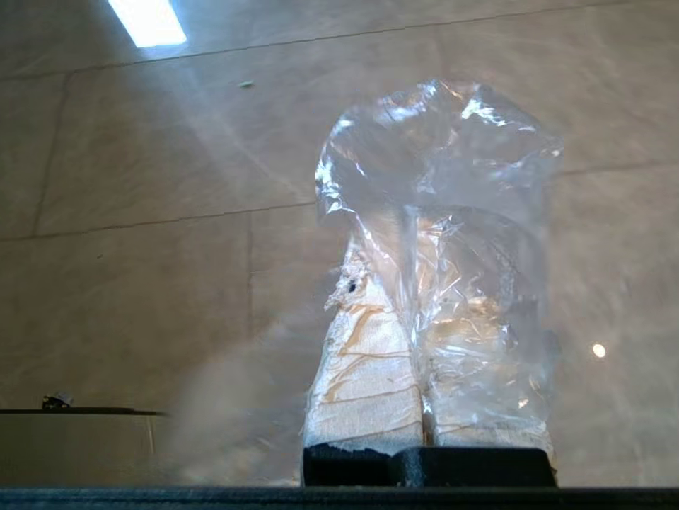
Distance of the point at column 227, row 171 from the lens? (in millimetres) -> 864 millimetres
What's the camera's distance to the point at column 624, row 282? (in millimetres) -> 705 millimetres
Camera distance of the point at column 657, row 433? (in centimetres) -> 61.4 centimetres
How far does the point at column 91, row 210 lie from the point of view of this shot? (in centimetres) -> 86.1 centimetres
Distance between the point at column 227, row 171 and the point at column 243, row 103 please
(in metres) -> 0.165 metres
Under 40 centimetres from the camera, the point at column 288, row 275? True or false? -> False
